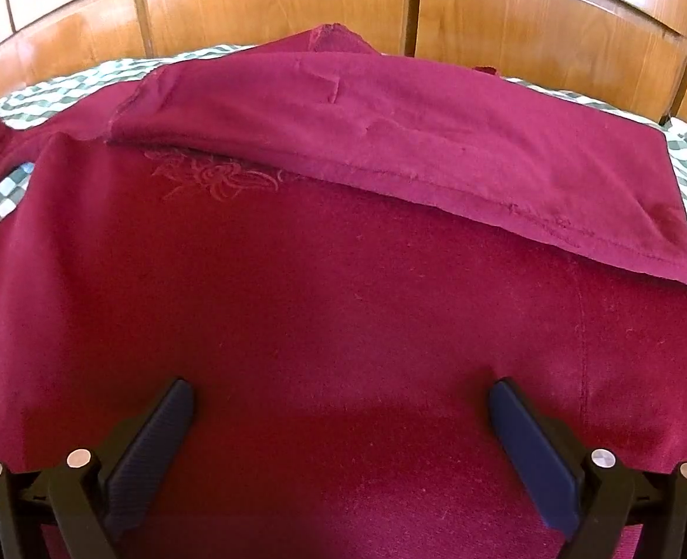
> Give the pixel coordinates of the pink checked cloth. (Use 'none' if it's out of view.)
none
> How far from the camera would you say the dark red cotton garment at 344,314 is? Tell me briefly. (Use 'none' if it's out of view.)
The range from the camera to the dark red cotton garment at 344,314 is 11.3cm.
